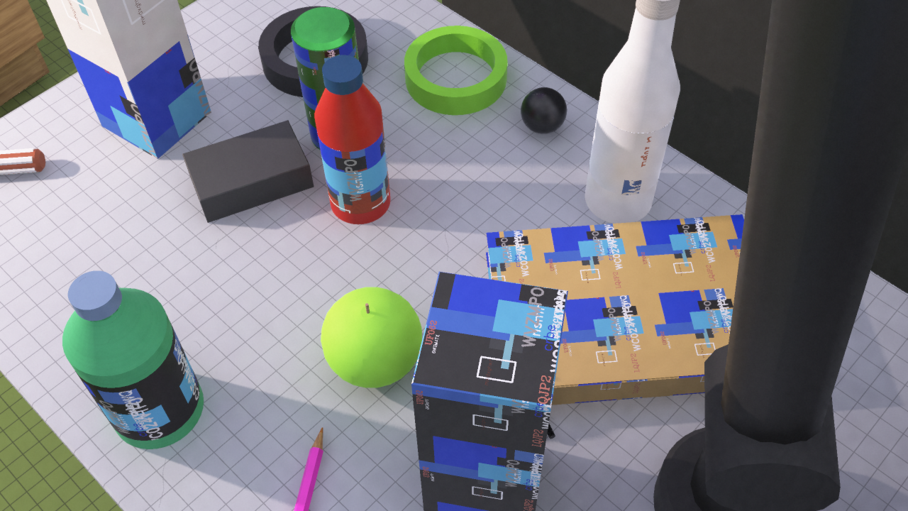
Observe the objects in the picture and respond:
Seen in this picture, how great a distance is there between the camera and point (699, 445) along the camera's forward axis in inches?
26.88

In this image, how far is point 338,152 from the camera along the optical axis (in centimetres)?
77.2

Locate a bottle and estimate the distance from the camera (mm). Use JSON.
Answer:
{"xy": [352, 143], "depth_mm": 762}

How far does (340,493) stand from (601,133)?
13.57 inches

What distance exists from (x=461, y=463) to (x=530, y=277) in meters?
0.226

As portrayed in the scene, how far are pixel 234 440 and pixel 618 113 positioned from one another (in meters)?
0.383

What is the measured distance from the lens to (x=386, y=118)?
92.1 centimetres

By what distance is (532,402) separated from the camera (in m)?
0.508

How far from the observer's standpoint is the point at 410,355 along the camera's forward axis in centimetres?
71.7

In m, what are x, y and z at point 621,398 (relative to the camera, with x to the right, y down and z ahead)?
(0.129, 0.110, 0.742)

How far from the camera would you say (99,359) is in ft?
2.060

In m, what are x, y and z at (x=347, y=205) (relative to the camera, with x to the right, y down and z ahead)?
(-0.091, -0.043, 0.826)

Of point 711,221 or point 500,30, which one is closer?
point 711,221

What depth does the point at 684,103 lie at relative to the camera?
115.3 cm

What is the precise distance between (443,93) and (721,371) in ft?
1.394

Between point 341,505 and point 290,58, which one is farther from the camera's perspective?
point 290,58

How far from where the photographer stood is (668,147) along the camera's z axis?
895 millimetres

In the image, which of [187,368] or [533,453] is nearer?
[533,453]
